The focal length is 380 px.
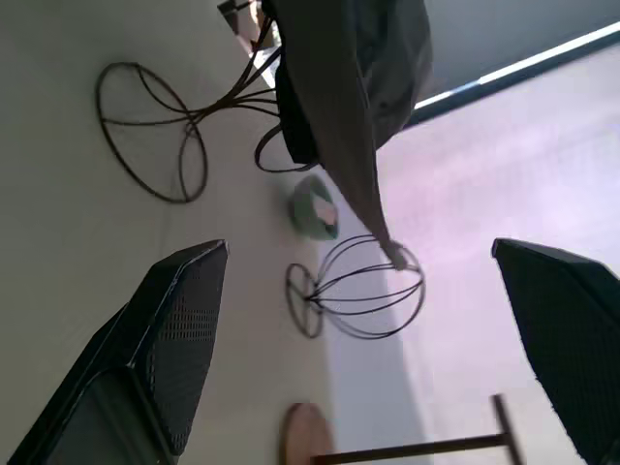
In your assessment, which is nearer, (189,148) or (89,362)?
(89,362)

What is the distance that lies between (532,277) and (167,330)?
0.078 m

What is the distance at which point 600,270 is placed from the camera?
0.072 meters

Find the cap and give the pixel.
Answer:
[349, 86]

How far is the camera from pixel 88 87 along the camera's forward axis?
321mm

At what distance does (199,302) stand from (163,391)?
20 millimetres

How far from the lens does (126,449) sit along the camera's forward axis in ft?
0.202

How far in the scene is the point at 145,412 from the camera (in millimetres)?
62

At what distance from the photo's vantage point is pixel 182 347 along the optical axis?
7.2cm

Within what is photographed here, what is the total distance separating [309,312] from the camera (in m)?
0.603

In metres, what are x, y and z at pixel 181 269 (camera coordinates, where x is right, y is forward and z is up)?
(-0.024, 0.075, -0.007)

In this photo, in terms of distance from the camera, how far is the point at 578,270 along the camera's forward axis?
2.86 inches

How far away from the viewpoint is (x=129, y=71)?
0.374 m

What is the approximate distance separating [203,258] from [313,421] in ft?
1.577

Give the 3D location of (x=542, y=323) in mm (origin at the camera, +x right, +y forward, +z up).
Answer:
(51, 82, -20)

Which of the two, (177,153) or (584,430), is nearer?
(584,430)

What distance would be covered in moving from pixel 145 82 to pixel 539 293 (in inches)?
16.08
